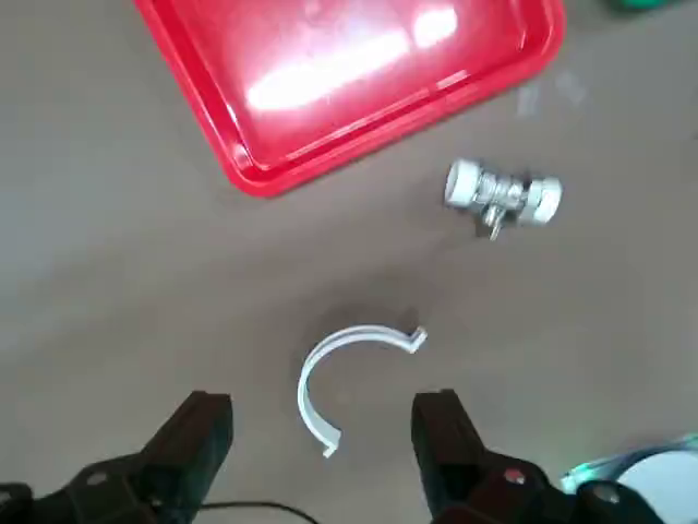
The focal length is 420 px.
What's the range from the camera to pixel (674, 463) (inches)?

20.3 in

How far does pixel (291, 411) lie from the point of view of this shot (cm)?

51.2 cm

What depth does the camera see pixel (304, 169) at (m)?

0.404 m

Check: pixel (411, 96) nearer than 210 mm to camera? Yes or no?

no

